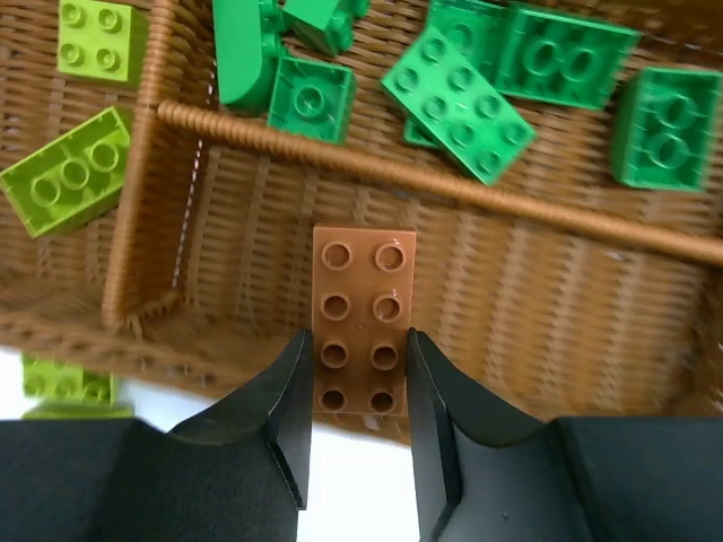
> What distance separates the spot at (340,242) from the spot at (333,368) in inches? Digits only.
1.6
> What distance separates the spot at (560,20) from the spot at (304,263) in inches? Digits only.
5.9
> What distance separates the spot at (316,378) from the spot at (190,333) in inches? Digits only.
3.1
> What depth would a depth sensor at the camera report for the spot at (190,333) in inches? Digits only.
7.7
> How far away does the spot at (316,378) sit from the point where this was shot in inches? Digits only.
5.7
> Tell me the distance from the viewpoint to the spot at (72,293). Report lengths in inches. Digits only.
8.6
